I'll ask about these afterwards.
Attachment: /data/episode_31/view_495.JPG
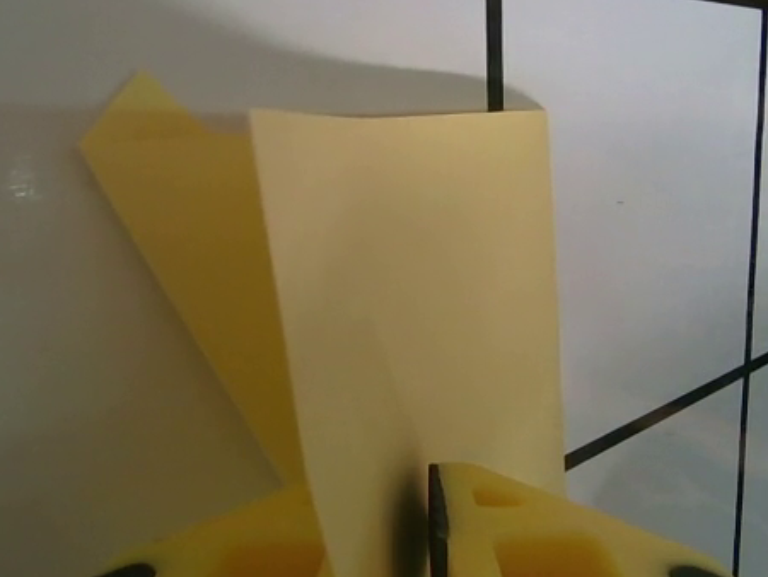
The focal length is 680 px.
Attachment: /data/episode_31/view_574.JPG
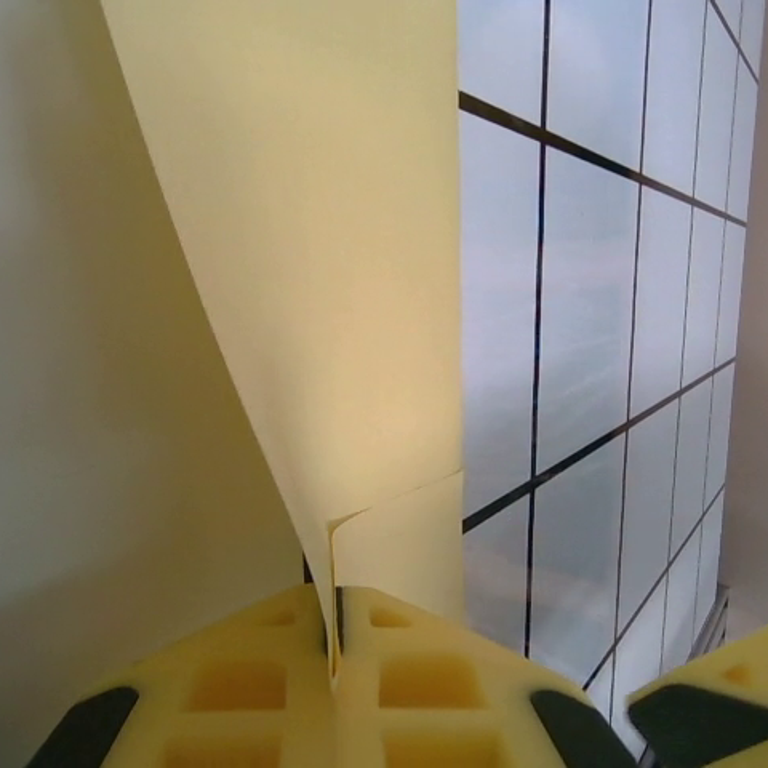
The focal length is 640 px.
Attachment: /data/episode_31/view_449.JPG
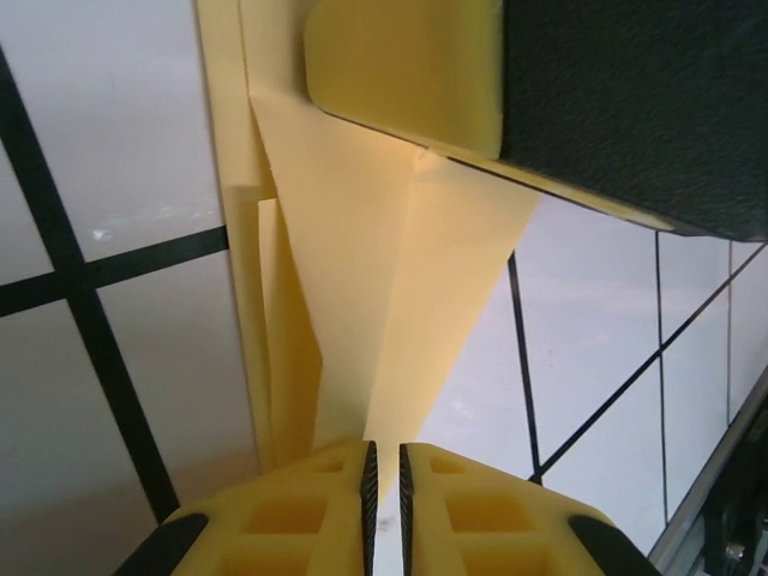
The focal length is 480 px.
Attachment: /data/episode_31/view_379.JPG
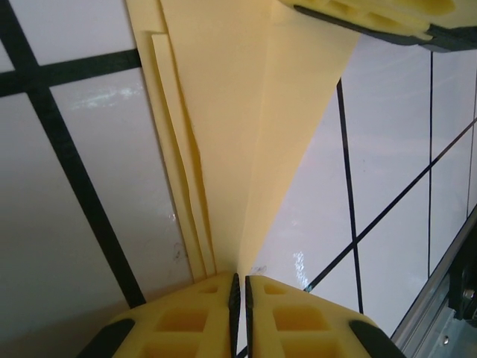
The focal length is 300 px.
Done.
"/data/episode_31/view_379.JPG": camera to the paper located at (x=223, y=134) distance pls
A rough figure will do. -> Roughly 8cm from the viewpoint.
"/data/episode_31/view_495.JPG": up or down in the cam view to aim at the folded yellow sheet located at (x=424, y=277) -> Go up to aim at the folded yellow sheet located at (x=424, y=277).
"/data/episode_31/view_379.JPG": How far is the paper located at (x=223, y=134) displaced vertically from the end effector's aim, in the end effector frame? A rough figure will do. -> 5cm up relative to the gripper axis.
